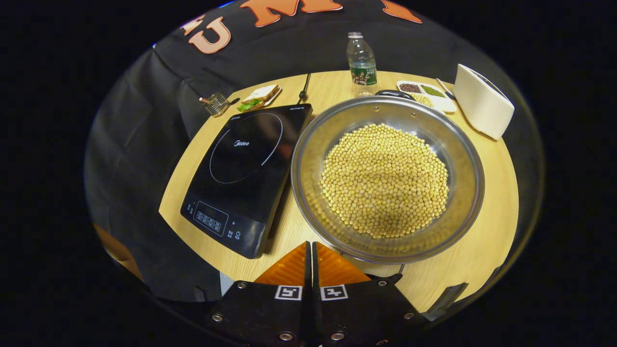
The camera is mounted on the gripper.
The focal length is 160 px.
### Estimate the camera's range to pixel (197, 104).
691 mm

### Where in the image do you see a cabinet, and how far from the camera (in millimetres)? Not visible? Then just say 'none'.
none

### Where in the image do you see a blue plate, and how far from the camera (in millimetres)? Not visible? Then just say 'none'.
none

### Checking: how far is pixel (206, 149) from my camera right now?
414 mm

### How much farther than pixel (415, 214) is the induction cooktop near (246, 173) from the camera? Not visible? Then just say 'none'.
73 mm

